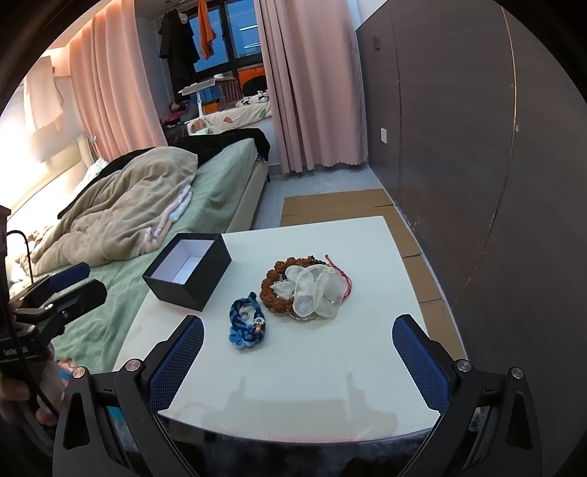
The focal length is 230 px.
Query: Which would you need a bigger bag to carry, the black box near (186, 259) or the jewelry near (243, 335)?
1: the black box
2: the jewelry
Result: 1
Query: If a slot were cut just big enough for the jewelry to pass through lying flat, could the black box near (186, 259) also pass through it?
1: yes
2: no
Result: 2
